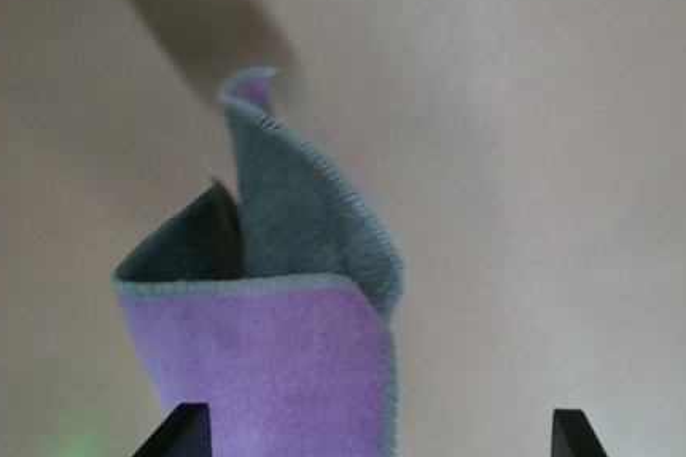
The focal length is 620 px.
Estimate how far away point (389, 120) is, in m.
0.407
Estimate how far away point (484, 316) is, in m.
0.561
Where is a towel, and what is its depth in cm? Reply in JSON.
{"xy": [261, 300], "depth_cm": 19.3}
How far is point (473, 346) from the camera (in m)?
0.589
